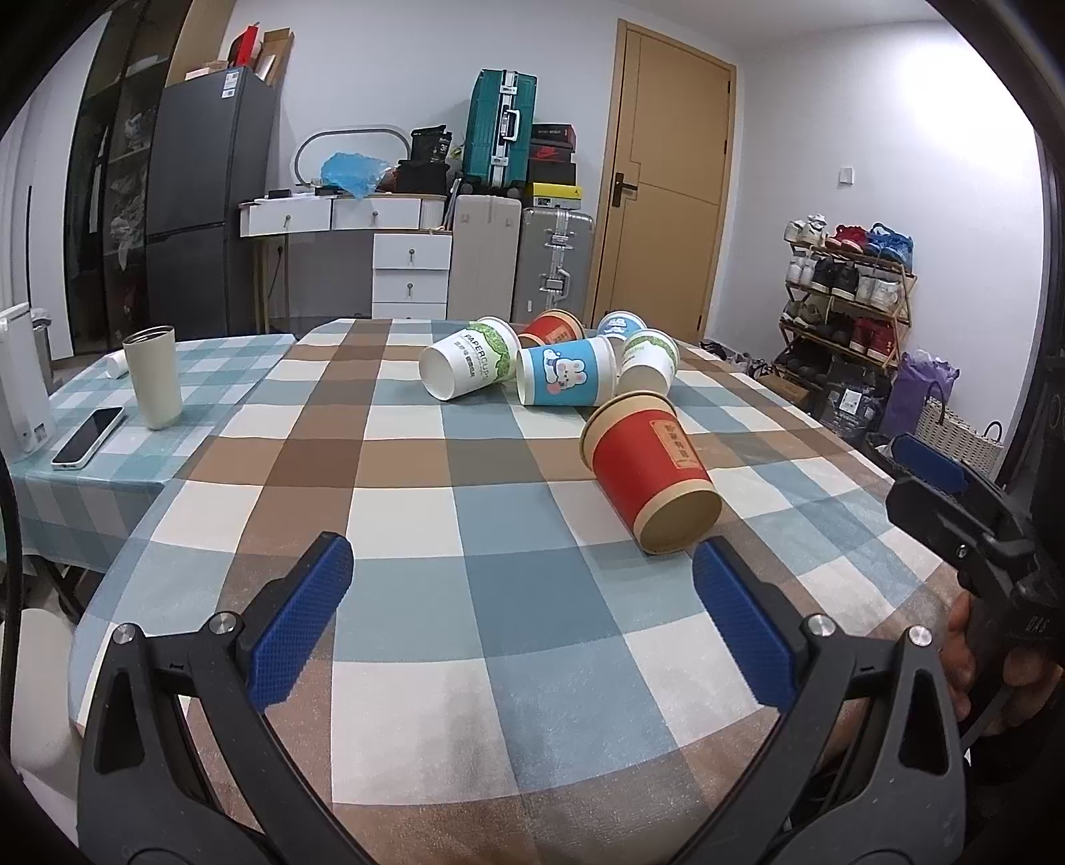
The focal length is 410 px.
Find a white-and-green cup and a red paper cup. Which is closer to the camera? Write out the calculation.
White-and-green cup: pixel (469, 359), depth ≈ 45.5 cm
Red paper cup: pixel (649, 469), depth ≈ 27.4 cm
Depths: 27.4 < 45.5
Answer: red paper cup
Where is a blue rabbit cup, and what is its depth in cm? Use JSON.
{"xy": [566, 379], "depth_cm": 44.9}
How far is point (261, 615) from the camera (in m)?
0.074
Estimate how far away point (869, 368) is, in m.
1.703
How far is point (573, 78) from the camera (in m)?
2.383
